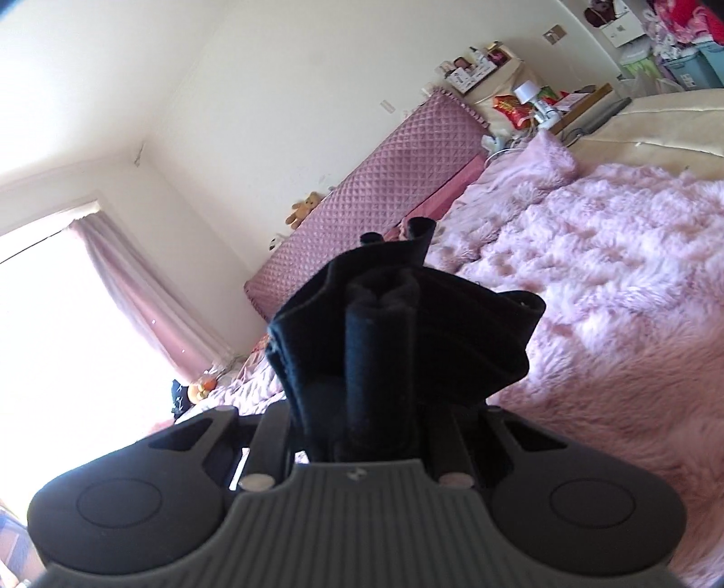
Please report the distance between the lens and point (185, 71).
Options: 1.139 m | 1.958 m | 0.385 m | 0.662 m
1.958 m
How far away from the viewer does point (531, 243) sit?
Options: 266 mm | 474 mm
474 mm
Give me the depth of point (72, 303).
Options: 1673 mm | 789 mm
1673 mm
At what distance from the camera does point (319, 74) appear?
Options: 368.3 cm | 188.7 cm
188.7 cm
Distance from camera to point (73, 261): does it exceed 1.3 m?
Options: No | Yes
Yes
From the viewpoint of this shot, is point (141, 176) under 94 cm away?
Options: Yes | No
No
